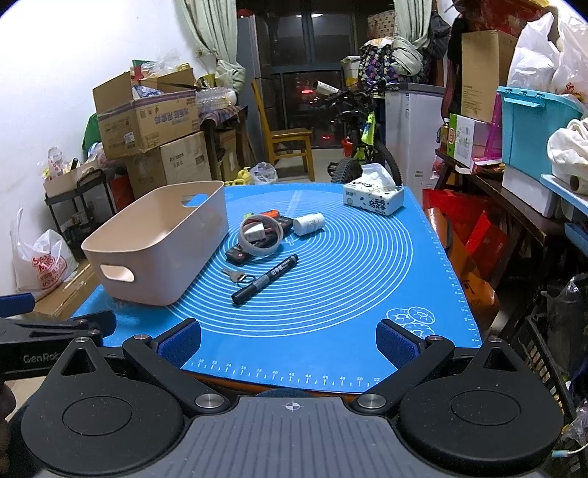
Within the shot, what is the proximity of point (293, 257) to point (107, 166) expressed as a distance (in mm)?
1180

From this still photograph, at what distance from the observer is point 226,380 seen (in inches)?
11.73

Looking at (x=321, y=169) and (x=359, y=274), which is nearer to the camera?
(x=359, y=274)

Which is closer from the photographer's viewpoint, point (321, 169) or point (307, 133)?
point (307, 133)

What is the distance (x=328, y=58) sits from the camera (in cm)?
261.8

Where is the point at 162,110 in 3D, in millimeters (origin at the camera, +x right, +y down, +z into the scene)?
(-577, -653, 990)

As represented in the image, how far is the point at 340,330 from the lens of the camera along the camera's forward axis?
350mm

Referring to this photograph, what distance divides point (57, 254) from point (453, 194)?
1.845 metres

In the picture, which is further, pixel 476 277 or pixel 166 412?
pixel 476 277

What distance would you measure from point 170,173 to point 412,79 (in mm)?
1871

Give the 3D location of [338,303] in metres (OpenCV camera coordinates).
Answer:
(0.066, 0.065, 0.393)

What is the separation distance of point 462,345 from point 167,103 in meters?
1.337

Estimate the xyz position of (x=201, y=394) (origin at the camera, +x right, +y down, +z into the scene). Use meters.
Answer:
(-0.022, 0.033, 0.059)

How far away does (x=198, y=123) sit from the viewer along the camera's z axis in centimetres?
128.1

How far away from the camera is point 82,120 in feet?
3.669

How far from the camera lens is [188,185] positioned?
59.2 cm

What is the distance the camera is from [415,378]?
0.064 metres

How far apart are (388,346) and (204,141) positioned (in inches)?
59.68

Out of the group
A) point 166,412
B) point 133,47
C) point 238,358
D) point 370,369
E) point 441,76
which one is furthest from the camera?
point 441,76

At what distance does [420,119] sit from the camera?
1330 millimetres

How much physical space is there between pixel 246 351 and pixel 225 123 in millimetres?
1780

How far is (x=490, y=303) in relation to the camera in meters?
0.692

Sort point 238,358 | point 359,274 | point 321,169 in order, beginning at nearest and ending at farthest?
1. point 238,358
2. point 359,274
3. point 321,169
